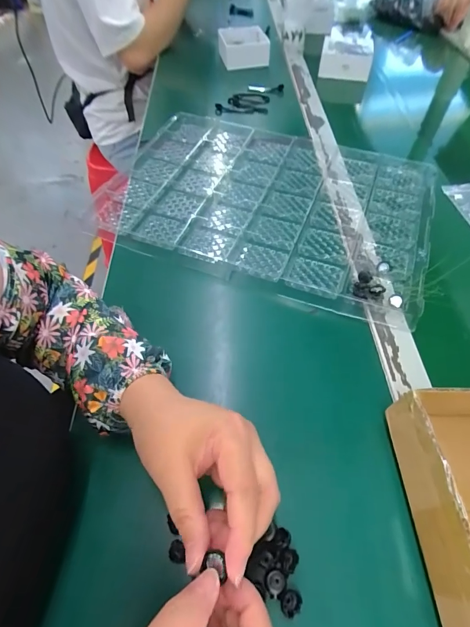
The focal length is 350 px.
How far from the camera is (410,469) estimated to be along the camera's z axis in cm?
27.1

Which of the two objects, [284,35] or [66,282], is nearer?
[66,282]

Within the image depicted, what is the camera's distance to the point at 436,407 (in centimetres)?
30.7

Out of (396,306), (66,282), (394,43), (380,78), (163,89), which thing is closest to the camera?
(66,282)

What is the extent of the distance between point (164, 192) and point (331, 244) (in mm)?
257

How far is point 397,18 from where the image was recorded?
1.136m

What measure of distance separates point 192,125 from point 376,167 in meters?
0.326

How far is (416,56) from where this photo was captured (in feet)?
3.830

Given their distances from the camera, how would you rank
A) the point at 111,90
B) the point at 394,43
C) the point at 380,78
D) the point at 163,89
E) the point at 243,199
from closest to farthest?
the point at 243,199
the point at 163,89
the point at 111,90
the point at 394,43
the point at 380,78

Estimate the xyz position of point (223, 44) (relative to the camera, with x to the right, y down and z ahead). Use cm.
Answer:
(-2.6, -62.9, 81.0)

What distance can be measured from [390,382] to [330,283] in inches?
5.28

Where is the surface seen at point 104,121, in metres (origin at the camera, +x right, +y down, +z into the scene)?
(-0.397, -0.583, 1.050)

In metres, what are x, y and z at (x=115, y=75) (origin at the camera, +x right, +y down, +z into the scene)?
(-0.323, -0.644, 0.939)

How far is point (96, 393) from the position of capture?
0.259 m

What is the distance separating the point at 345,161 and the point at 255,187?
168 millimetres

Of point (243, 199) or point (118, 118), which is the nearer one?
point (243, 199)

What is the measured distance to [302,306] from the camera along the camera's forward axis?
402 mm

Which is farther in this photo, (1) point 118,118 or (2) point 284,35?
(1) point 118,118

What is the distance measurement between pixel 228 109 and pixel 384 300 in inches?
20.92

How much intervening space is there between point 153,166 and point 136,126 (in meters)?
0.568

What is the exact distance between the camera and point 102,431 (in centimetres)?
28.1

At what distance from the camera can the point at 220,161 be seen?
0.569 metres

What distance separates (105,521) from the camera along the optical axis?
26.5 cm
